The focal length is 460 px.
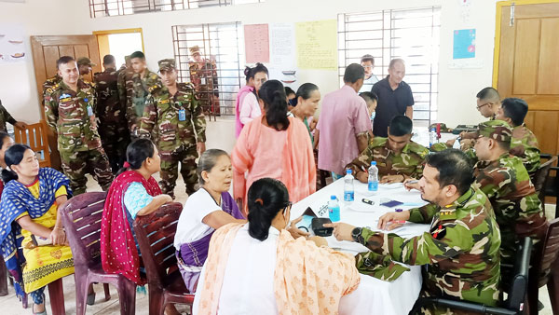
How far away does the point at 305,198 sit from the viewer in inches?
118

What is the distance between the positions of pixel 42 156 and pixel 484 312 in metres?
5.91

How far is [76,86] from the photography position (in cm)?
494

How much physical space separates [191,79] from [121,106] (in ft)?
3.45

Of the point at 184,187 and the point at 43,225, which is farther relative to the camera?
the point at 184,187

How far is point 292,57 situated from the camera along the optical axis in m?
5.79

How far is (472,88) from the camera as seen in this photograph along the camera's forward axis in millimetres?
4852

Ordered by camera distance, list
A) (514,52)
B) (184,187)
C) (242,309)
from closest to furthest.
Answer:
(242,309) < (514,52) < (184,187)

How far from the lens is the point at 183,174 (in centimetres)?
507

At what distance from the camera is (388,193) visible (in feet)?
9.88

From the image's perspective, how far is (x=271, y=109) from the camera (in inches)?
112

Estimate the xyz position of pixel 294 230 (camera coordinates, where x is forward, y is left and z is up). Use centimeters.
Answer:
(225, -7, -36)

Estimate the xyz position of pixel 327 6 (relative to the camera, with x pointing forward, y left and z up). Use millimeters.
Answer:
(5434, -564, 1780)

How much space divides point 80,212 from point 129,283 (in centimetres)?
49

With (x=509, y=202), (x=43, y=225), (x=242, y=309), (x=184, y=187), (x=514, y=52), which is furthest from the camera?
(x=184, y=187)

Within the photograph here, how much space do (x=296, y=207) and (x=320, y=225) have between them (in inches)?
18.5

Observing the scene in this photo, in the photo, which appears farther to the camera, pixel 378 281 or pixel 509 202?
pixel 509 202

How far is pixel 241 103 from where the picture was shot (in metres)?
4.60

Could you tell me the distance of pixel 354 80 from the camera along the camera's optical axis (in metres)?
3.89

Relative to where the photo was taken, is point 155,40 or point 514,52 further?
point 155,40

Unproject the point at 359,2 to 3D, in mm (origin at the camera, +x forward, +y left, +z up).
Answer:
(5238, -903, 1759)

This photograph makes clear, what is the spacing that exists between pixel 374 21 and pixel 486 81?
1433 millimetres

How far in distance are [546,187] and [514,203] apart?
1619 millimetres
